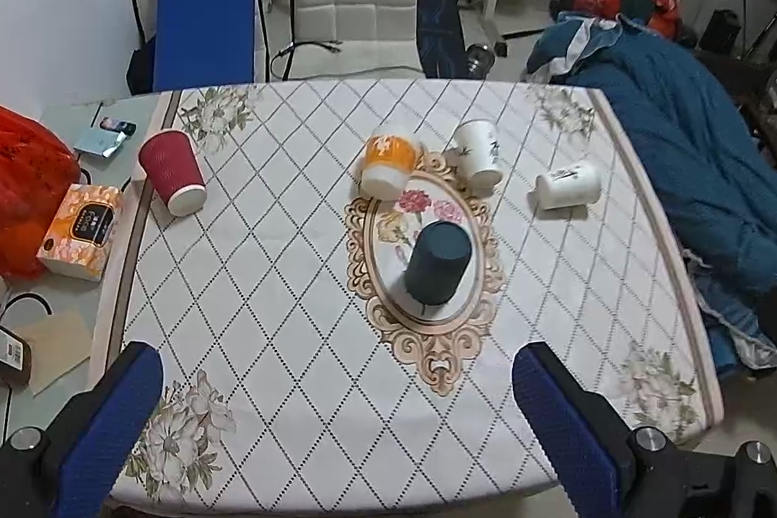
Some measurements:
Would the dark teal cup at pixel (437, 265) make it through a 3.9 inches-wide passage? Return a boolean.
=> True
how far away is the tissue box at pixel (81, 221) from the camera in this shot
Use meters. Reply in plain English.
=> The camera is separated from the tissue box at pixel (81, 221) by 0.550 meters.
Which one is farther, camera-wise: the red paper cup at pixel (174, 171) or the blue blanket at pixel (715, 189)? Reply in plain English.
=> Of the pair the red paper cup at pixel (174, 171) and the blue blanket at pixel (715, 189), the one farther out is the blue blanket.
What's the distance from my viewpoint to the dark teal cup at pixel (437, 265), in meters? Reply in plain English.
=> The camera sees the dark teal cup at pixel (437, 265) at a depth of 0.472 meters.
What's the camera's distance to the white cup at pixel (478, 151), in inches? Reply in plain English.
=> From where the picture was taken, the white cup at pixel (478, 151) is about 24.0 inches away.
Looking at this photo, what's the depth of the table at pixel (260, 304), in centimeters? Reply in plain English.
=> The table at pixel (260, 304) has a depth from the camera of 54.1 centimeters.
